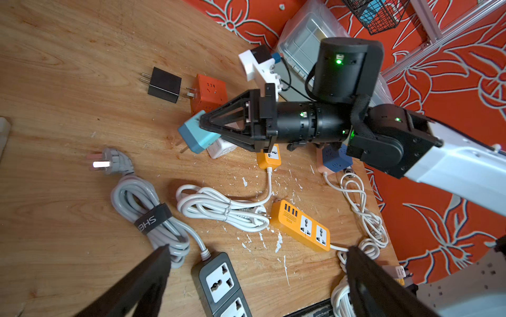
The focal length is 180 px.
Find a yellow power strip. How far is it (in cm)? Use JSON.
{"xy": [290, 220], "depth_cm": 37.5}
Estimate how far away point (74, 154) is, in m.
0.240
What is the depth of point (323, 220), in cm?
47.9
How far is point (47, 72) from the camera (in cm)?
25.7
